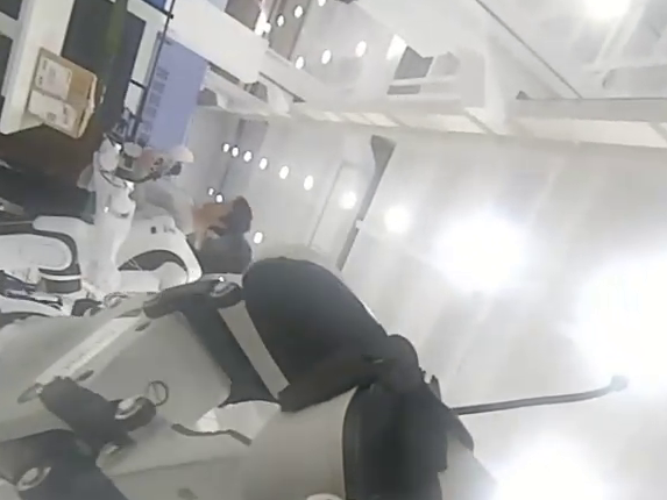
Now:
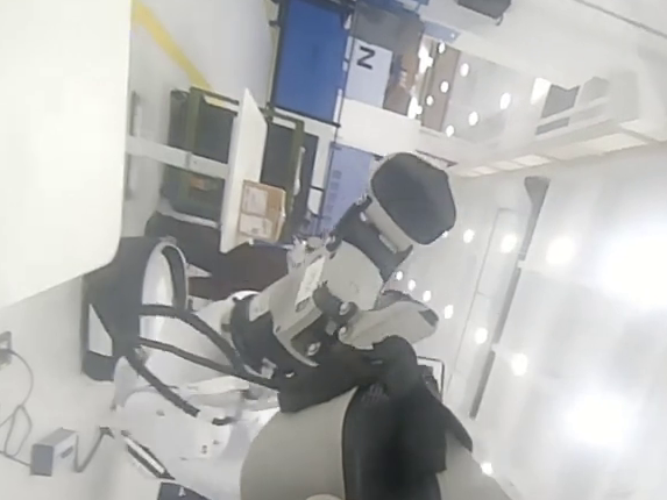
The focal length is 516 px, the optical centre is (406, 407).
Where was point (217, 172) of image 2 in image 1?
[0, 26]
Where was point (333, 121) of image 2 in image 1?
[164, 8]
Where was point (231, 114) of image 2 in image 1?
out of view
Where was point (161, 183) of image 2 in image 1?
out of view
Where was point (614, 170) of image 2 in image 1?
[455, 151]
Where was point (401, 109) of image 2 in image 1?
[247, 21]
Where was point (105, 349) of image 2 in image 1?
out of view
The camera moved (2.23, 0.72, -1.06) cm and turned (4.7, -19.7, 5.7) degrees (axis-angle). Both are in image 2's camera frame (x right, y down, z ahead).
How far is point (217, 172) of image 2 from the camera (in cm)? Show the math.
Match in image 1: (0, 26)
Lens distortion: small
With the camera's turn undone = (0, 26) rotated by (-4.7, 19.7, -5.7) degrees = (220, 171)
Shift in x = 220 - 217 = 3 px, too small to triangulate
Depth: about 202.1 cm
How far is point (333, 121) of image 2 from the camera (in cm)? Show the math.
Match in image 1: (164, 8)
Lens distortion: small
With the camera's turn undone = (164, 8) rotated by (-4.7, 19.7, -5.7) degrees = (334, 119)
Shift in y = 119 - 121 = -2 px, too small to triangulate
Depth: about 574.6 cm
